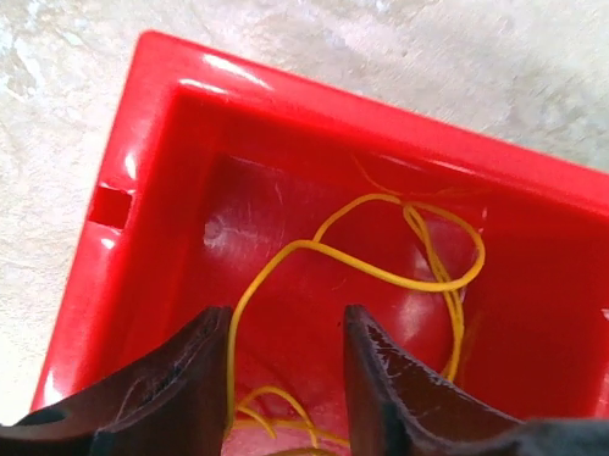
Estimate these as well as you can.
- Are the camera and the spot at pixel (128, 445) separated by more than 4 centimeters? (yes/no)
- yes
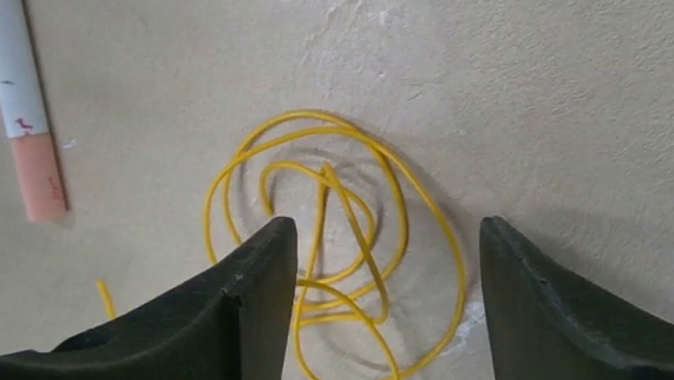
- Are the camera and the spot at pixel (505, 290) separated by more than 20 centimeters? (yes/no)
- no
